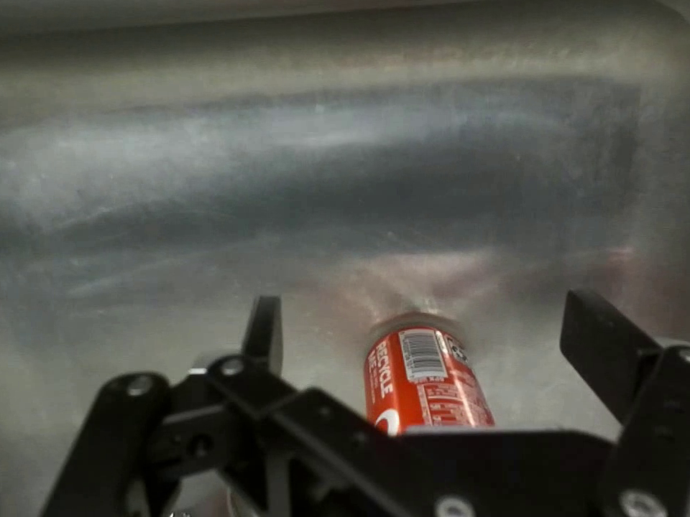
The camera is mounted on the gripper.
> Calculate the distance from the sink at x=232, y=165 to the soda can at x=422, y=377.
~12.9 cm
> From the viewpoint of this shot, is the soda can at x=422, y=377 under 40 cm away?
Yes.
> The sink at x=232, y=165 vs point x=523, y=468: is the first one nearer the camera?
No.
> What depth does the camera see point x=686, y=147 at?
I'd estimate 22.4 cm.
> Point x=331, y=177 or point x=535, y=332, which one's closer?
The closer one is point x=331, y=177.
